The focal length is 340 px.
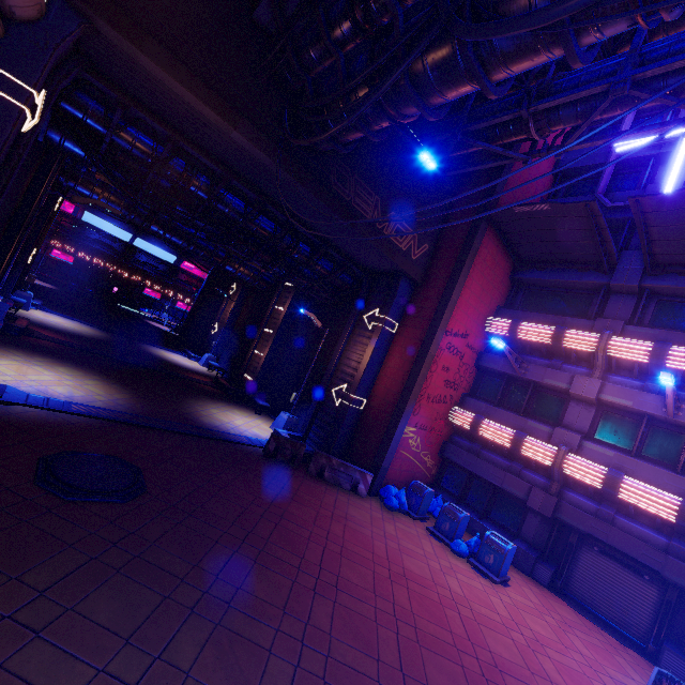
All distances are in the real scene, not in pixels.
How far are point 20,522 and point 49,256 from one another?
179 ft

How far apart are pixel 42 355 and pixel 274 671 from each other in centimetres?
1464

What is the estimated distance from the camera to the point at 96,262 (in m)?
48.5

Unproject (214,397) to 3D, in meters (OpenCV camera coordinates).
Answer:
(-7.01, 3.02, 18.78)

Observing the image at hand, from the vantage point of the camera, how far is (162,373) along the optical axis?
1916cm

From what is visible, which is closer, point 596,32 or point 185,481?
point 596,32

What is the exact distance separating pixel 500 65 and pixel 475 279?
9821 mm

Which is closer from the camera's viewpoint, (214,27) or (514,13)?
(514,13)

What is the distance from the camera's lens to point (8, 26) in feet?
23.2

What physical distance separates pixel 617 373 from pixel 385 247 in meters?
10.1

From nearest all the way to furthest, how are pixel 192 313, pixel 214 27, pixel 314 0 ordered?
pixel 314 0 < pixel 214 27 < pixel 192 313

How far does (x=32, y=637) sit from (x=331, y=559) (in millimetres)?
5629

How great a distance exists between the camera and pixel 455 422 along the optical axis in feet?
52.9

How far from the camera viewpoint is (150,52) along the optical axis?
825 cm

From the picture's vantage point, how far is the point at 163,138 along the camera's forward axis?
12031 millimetres

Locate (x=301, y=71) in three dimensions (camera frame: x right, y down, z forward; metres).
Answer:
(-1.13, -7.44, 9.39)

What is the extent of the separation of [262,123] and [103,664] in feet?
39.6

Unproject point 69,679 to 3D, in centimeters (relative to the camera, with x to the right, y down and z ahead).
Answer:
(-299, 368, 375)

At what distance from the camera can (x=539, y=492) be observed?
1302cm

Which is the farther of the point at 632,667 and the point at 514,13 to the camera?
the point at 632,667

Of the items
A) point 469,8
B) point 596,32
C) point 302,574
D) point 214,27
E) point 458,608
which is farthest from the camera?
point 214,27

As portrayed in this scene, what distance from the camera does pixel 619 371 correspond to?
13094 mm

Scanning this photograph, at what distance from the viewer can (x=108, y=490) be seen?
6.97m
